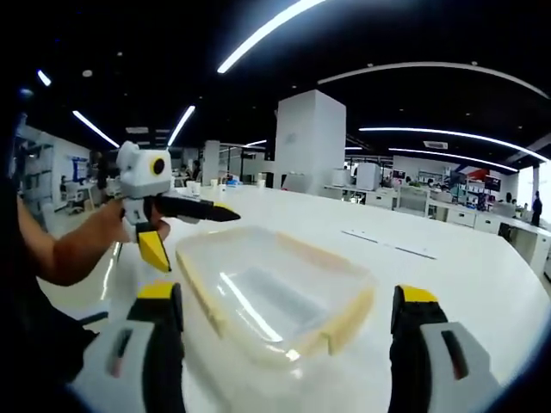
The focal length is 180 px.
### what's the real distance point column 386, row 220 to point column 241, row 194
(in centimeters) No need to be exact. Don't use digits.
ninety-three centimetres

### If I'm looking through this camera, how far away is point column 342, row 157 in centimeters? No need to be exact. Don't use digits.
three hundred fifty-three centimetres

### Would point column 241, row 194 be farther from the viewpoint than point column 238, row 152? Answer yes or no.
no

